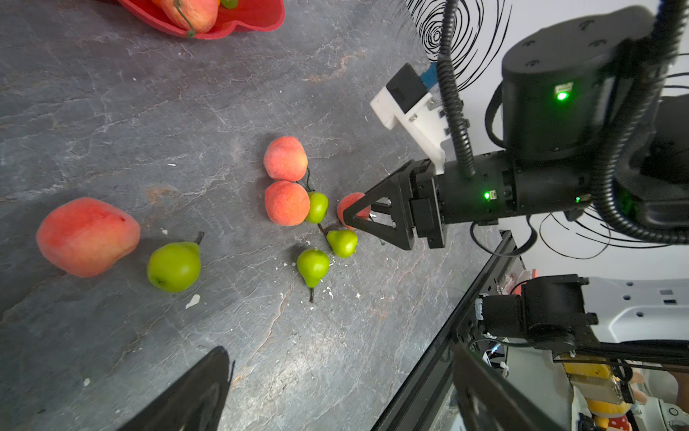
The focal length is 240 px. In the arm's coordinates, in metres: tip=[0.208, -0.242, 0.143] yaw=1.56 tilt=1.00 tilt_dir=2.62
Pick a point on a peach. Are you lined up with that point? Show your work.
Peach: pixel (87, 234)
Spot straight below the gripper: (235, 336)
Offset right in the picture ≈ -0.097 m
Offset up in the picture ≈ 0.054 m
Picture right, in the arm's axes = (cos(yaw), sin(yaw)) = (cos(1.56), sin(1.56)) = (0.011, 1.000)
Picture up, in the arm's axes = (-sin(yaw), cos(yaw)) = (-1.000, 0.011)
Move = offset right × picture right + offset up × picture up = -0.097 × (0.011, 1.000) + 0.054 × (-1.000, 0.011) = (-0.055, -0.096) m
Target = tip + move = (0.208, -0.242) + (-0.055, -0.096) = (0.153, -0.338) m
Distance to move = √((-0.055)² + (-0.096)²) = 0.111 m
Lined up (within 0.02 m)? 0.111 ≥ 0.02, so no
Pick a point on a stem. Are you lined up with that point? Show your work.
Stem: pixel (190, 32)
Spot straight below the gripper: (235, 336)
Offset right in the picture ≈ -0.077 m
Offset up in the picture ≈ 0.198 m
Picture right, in the arm's axes = (cos(yaw), sin(yaw)) = (cos(1.56), sin(1.56)) = (0.011, 1.000)
Picture up, in the arm's axes = (-sin(yaw), cos(yaw)) = (-1.000, 0.011)
Move = offset right × picture right + offset up × picture up = -0.077 × (0.011, 1.000) + 0.198 × (-1.000, 0.011) = (-0.199, -0.075) m
Target = tip + move = (0.208, -0.242) + (-0.199, -0.075) = (0.009, -0.317) m
Distance to move = √((-0.199)² + (-0.075)²) = 0.213 m
Lined up (within 0.02 m)? 0.213 ≥ 0.02, so no
